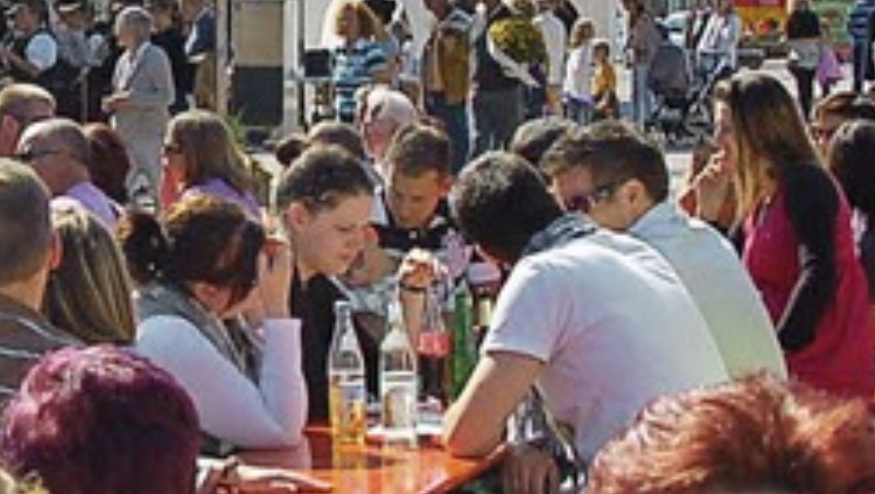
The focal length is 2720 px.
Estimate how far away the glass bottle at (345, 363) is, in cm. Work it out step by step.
Edge pixels: (344, 299), (349, 444)
Real size ≈ 32.4 cm
Apparent size = sqrt((349 - 344)^2 + (444 - 299)^2) = 145 px
Depth = focal length * real size / apparent size = 2720 * 32.4 / 145 = 607.8 cm
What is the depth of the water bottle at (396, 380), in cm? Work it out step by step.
Edge pixels: (394, 303), (394, 440)
Real size ≈ 31.5 cm
Apparent size = 440 - 303 = 137 px
Depth = focal length * real size / apparent size = 2720 * 31.5 / 137 = 625.4 cm
